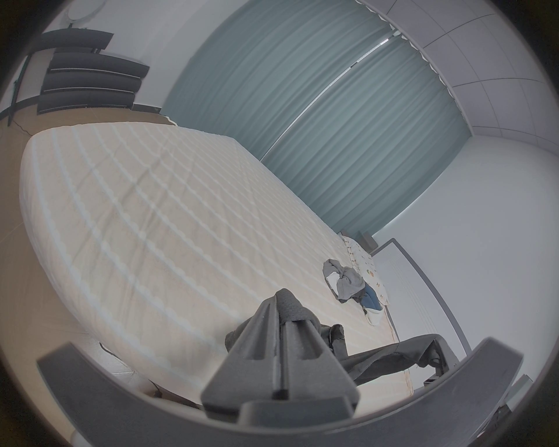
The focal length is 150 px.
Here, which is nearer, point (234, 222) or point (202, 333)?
point (202, 333)

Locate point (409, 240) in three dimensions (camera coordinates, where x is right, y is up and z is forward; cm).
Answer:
(138.1, -17.8, 128.3)

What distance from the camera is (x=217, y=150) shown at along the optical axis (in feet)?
2.668

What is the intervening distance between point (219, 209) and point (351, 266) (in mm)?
1076

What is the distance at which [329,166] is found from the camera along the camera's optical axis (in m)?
1.559

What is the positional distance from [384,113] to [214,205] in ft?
6.247

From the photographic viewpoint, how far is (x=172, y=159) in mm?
456

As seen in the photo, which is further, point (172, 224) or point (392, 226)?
point (392, 226)

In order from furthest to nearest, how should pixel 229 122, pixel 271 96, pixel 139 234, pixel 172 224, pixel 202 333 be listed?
pixel 229 122
pixel 271 96
pixel 172 224
pixel 139 234
pixel 202 333

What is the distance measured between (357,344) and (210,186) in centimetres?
86.5

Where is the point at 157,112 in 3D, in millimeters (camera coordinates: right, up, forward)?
(-1692, 1551, 1434)

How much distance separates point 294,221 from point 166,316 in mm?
781

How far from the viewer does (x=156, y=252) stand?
24.5 centimetres

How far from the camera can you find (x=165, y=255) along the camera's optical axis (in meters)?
0.257

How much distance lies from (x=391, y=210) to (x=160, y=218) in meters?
2.193

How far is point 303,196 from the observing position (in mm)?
1746

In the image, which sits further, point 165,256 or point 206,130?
point 206,130

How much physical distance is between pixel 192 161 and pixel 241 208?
0.963 ft

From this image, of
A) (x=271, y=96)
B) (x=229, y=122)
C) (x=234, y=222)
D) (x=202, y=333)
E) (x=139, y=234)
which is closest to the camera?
(x=202, y=333)

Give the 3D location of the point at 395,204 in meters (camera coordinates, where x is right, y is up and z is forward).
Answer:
(1.474, 0.243, 1.611)

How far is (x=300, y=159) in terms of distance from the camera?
1.572 m

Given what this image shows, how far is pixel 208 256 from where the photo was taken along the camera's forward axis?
0.333 m

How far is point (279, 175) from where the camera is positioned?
5.496ft
